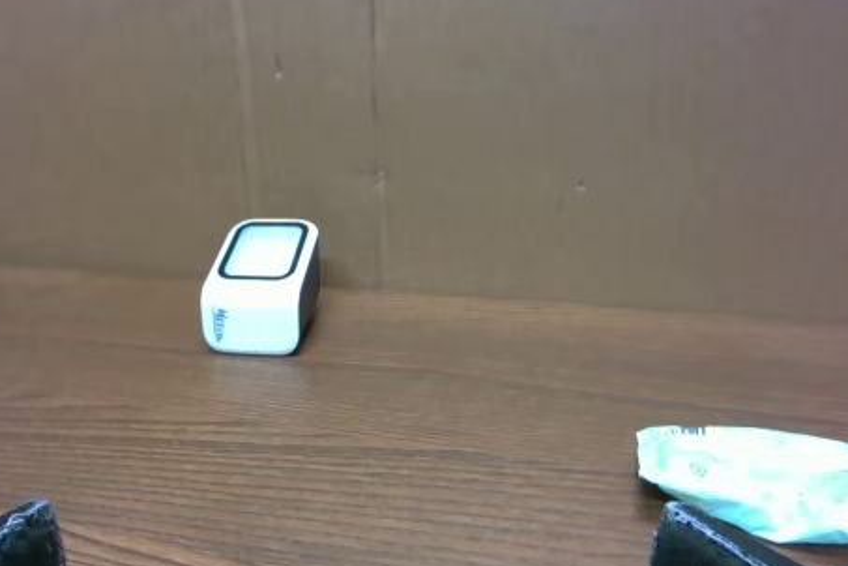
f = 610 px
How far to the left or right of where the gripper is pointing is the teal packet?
23.9 cm to the right

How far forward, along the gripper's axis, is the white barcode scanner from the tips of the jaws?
41.8 cm

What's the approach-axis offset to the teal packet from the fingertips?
18.7 cm

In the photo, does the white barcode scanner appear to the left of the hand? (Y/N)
Y

